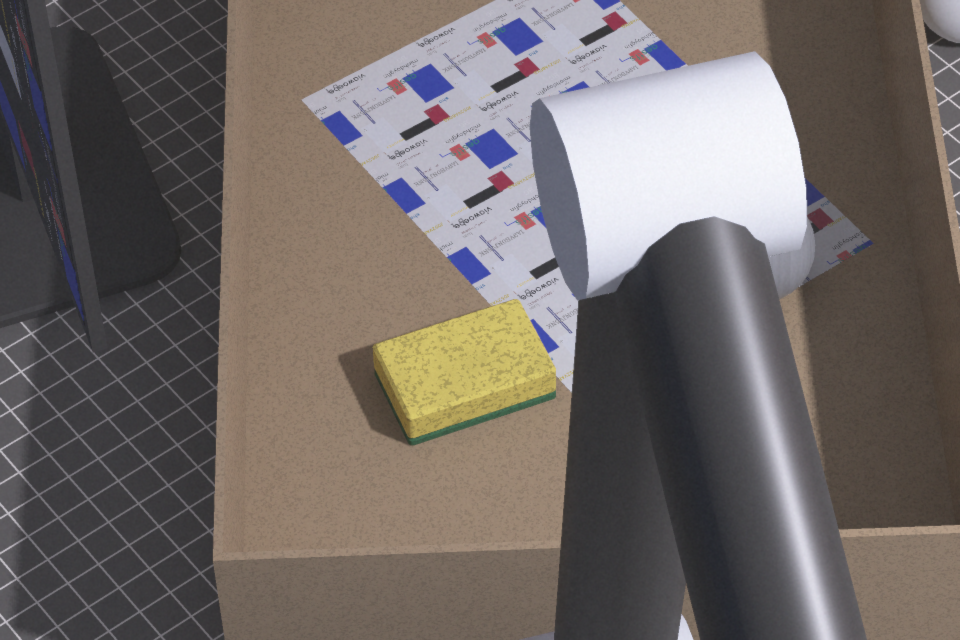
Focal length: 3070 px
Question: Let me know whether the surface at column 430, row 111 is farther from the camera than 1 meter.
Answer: Yes.

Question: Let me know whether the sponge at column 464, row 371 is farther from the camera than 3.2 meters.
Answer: No.

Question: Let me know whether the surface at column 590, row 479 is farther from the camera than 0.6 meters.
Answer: Yes.

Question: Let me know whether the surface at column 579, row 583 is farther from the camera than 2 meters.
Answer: No.

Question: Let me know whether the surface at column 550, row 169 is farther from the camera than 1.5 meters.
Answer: No.

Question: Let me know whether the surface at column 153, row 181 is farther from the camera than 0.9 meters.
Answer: Yes.

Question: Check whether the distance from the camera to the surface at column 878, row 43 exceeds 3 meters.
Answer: No.

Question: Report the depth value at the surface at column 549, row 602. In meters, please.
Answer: That's 1.58 meters.

